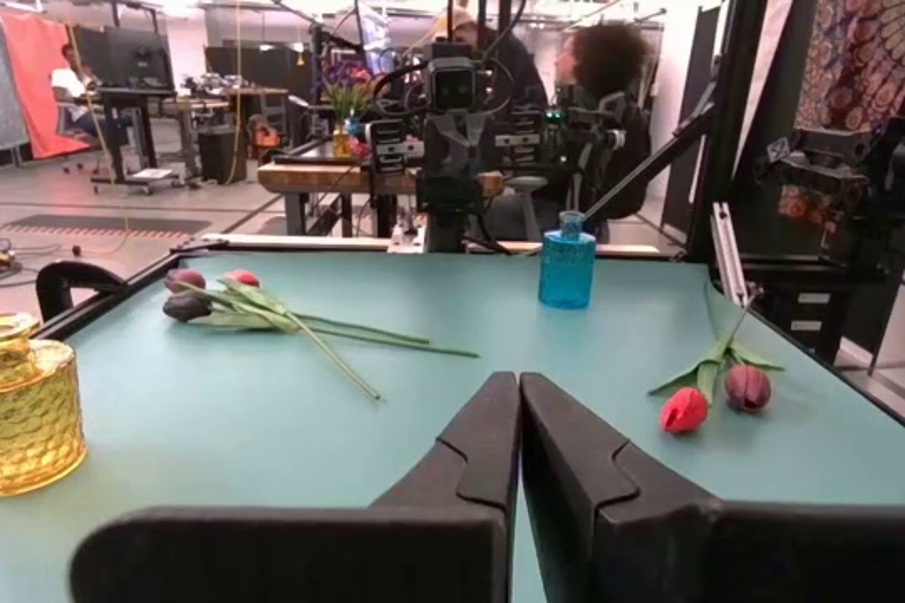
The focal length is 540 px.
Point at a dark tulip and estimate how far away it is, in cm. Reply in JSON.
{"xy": [188, 304], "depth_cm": 55.5}
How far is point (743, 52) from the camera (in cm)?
66.9
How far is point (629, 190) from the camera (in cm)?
75.3
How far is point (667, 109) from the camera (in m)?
4.355
